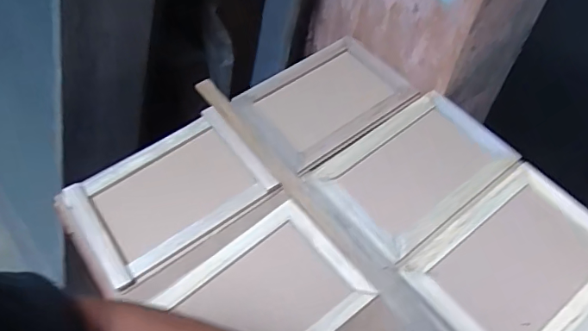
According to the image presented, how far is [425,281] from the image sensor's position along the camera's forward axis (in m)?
0.688

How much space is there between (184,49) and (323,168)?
0.511 meters

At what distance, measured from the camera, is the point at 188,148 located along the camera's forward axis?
33.20 inches

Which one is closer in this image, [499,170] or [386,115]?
[499,170]

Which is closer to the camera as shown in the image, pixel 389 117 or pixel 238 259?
pixel 238 259

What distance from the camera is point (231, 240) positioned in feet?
2.452

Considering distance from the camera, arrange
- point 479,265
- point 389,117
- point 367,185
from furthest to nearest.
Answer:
point 389,117 → point 367,185 → point 479,265

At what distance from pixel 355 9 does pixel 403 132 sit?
1.013 ft

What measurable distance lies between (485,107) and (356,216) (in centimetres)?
45.8

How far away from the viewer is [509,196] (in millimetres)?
770

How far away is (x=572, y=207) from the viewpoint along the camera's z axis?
2.522 feet

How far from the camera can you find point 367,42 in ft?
3.260

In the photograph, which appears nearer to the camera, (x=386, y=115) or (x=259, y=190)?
(x=259, y=190)

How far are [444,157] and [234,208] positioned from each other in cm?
36.2

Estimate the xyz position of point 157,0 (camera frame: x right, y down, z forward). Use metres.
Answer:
(-0.279, -0.338, 0.991)

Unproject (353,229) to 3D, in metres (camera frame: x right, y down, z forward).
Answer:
(0.090, 0.098, 0.741)

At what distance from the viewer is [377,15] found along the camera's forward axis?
0.927m

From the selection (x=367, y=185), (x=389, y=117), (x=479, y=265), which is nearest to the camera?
(x=479, y=265)

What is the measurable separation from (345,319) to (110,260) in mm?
355

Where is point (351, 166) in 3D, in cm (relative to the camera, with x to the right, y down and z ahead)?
(9.5, 0.2, 80.3)

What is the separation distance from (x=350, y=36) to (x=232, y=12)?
0.920 ft

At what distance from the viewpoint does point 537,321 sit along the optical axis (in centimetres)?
66.1

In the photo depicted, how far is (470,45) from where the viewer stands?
80.9 cm
